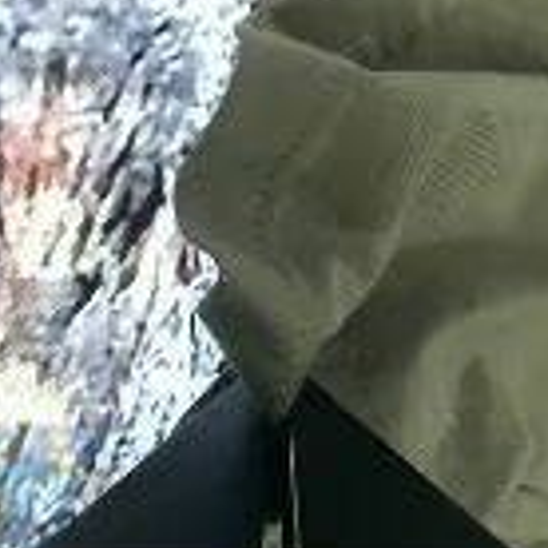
the spot at <93, 446> camera distance: 0.18 m
straight-line distance the spot at <81, 1> to the spot at <93, 446>: 0.08 m
estimated depth of the spot at <37, 359>: 0.17 m
3D distance between the spot at <69, 81> and the spot at <37, 359>: 0.05 m
depth at the spot at <57, 414>: 0.17 m
the spot at <133, 117> z-depth: 0.16 m
viewer distance to the spot at <81, 1>: 0.15 m
